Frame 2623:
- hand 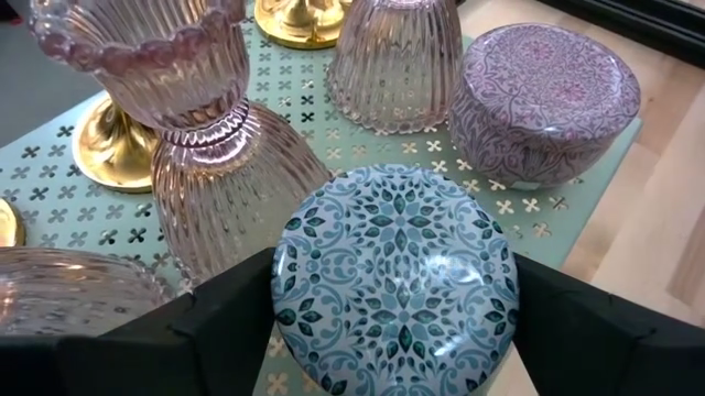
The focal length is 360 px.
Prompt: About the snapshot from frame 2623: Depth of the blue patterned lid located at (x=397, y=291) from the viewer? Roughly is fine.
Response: About 79 millimeters

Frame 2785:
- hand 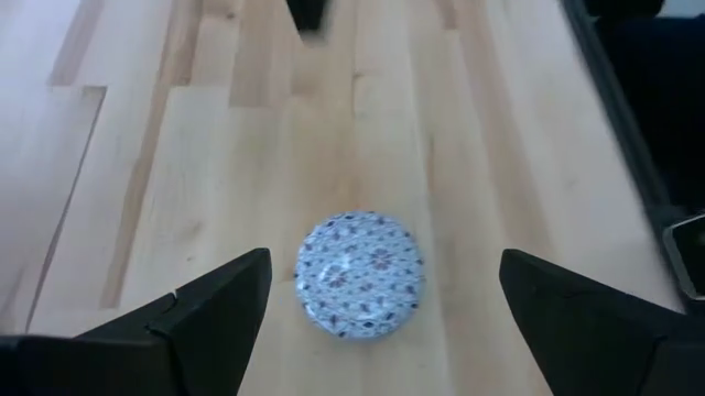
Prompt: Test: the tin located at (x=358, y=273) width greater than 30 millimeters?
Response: Yes

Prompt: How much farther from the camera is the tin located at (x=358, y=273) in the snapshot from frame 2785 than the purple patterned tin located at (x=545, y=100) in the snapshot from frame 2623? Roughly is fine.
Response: 49 millimeters

